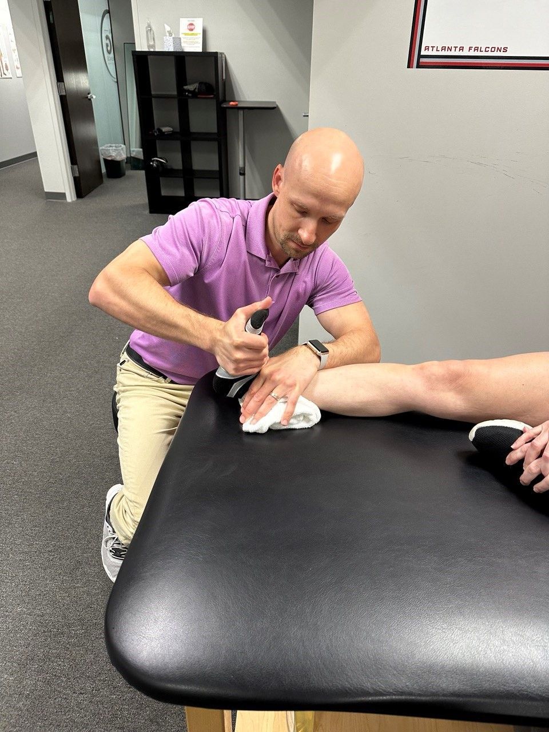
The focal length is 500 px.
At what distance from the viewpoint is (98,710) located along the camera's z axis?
3.51ft

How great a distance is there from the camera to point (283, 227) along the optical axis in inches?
40.9

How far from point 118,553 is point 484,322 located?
1.49 meters

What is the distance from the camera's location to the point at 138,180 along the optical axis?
19.8 ft

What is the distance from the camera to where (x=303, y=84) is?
4.51 m

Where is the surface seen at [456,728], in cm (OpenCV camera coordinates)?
(32, 64, 88)

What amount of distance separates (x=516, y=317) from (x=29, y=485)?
182 centimetres

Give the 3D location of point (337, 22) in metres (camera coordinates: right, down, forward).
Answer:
(0.19, -1.06, 1.54)

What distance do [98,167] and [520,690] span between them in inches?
241

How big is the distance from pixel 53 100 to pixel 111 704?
16.2 feet

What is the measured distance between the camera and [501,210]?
5.53 ft

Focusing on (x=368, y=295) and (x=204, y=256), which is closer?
(x=204, y=256)

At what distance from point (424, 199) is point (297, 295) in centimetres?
79

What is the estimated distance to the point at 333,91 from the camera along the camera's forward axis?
1625mm

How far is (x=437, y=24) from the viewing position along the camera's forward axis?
148 centimetres

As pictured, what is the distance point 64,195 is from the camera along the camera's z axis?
4.93m

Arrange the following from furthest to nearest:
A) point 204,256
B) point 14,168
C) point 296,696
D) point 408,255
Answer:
point 14,168 → point 408,255 → point 204,256 → point 296,696

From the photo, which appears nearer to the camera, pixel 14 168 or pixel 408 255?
pixel 408 255

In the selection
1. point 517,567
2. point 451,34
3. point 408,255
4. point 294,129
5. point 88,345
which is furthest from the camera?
point 294,129

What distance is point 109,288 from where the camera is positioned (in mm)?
999

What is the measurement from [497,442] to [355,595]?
0.37 metres

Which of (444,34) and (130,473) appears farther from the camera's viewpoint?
(444,34)

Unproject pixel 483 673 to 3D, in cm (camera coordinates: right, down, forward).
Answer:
(22, 32, 51)
